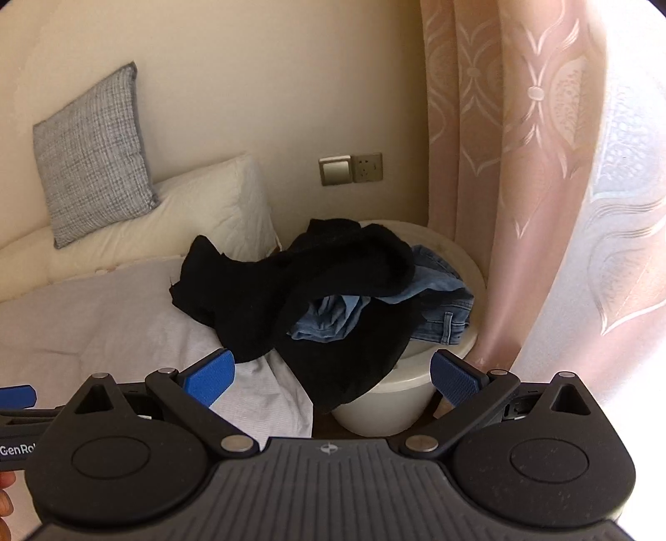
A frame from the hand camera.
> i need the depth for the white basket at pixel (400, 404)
About 67.6 cm.
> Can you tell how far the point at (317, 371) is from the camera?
About 49.9 cm.
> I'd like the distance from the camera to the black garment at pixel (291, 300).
About 48.1 cm.
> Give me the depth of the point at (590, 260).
About 24.3 cm.
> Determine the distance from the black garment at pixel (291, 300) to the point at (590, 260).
About 41.3 cm.
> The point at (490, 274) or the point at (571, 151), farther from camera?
The point at (490, 274).
